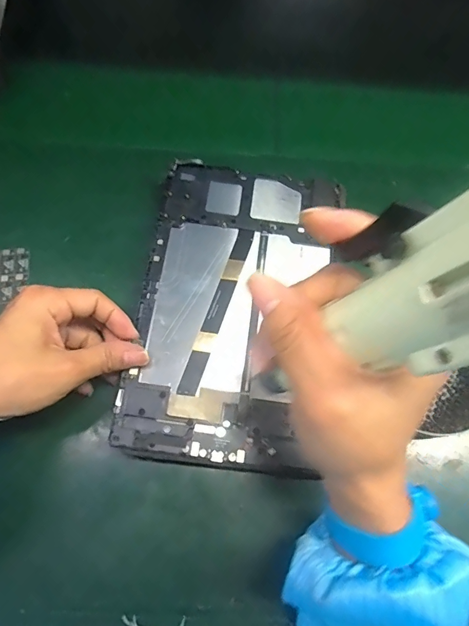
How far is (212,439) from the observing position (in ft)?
0.904

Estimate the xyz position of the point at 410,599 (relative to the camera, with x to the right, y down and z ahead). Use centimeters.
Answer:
(7.3, 11.8, 16.7)

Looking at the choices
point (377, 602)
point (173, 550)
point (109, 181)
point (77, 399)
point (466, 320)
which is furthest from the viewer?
point (109, 181)

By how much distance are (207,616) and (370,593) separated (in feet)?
0.455

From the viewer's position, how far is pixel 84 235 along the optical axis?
36.1cm

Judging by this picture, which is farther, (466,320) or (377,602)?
(377,602)

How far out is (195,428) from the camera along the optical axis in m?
0.278

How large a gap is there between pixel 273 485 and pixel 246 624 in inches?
3.40

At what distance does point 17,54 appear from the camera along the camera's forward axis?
441 mm

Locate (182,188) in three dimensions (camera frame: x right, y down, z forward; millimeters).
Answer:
(-44, -107, 349)

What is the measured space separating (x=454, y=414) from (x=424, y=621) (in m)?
0.171

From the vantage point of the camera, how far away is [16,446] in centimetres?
29.5

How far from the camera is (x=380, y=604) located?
0.171 metres

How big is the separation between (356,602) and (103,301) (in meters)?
0.222

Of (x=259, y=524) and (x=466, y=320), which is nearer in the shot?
(x=466, y=320)

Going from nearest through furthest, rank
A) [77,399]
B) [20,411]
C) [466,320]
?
[466,320]
[20,411]
[77,399]

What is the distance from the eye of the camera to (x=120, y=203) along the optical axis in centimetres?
37.2

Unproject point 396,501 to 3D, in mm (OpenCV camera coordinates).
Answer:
(72, 83, 179)

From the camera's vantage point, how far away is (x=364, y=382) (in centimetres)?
14.6

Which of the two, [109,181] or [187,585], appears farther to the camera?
[109,181]

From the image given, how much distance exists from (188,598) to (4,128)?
1.602ft

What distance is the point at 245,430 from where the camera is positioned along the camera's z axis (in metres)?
0.279

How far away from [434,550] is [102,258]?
308 mm
